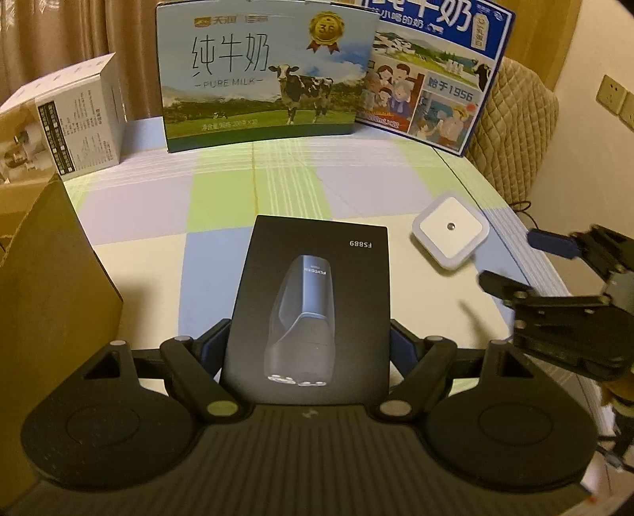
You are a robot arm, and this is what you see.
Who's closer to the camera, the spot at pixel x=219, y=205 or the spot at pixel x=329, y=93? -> the spot at pixel x=219, y=205
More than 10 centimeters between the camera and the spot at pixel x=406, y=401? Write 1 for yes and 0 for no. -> 0
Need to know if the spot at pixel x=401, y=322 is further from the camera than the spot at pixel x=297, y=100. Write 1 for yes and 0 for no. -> 0
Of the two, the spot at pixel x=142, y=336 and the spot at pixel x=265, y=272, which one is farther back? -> the spot at pixel x=142, y=336
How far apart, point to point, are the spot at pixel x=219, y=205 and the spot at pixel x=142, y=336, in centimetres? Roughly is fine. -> 15 centimeters
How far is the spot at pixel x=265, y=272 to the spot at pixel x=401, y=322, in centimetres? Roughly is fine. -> 14 centimeters
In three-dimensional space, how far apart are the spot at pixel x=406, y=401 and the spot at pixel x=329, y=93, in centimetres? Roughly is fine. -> 39 centimeters
